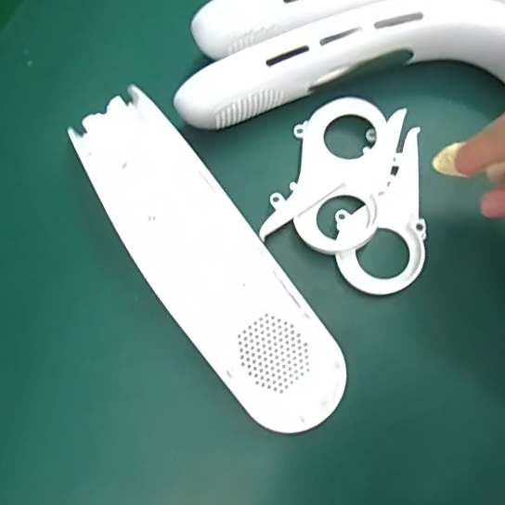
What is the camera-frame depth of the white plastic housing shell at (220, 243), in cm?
25.9
